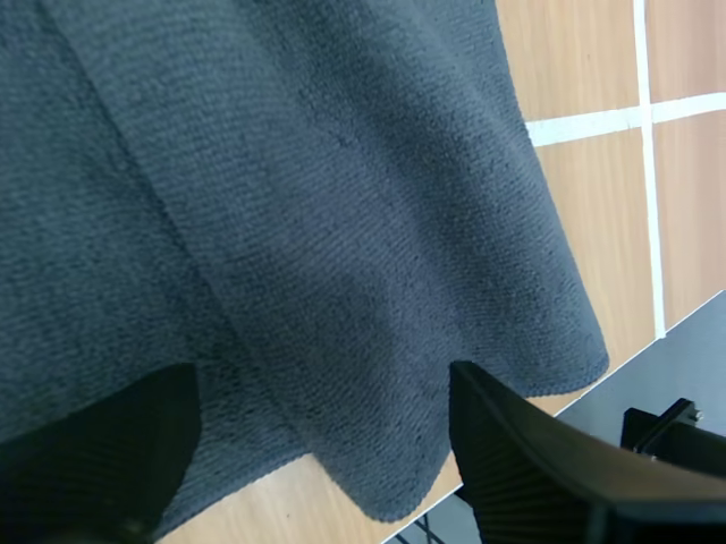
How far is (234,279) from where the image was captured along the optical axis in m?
0.114

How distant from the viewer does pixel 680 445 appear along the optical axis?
306mm

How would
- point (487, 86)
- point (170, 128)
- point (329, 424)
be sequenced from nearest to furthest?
point (170, 128), point (329, 424), point (487, 86)

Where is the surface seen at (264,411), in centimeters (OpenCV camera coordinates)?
(-3.3, 4.5, 13.8)

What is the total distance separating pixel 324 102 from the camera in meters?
0.132

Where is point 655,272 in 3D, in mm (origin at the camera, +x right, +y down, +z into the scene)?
(183, 2, 281)

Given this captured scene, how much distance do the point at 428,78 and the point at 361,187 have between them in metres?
0.038

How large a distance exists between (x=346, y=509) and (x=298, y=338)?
3.29 inches

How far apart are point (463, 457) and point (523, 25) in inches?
7.43

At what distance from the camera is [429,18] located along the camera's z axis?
146mm

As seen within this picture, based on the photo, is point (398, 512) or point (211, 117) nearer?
point (211, 117)

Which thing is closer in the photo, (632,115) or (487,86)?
(487,86)

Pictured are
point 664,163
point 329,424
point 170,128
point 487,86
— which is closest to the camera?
point 170,128

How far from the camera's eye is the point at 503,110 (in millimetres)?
170

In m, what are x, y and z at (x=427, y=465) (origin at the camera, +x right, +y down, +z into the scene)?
(0.019, 0.065, 0.145)

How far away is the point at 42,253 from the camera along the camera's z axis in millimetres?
105

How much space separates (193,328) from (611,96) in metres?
0.245

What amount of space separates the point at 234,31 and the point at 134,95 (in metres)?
0.029

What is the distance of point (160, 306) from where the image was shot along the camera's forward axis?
120 mm

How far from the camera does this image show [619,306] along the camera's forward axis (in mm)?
260

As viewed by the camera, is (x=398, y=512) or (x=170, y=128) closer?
(x=170, y=128)

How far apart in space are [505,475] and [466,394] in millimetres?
25

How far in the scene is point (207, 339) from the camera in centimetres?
12.6
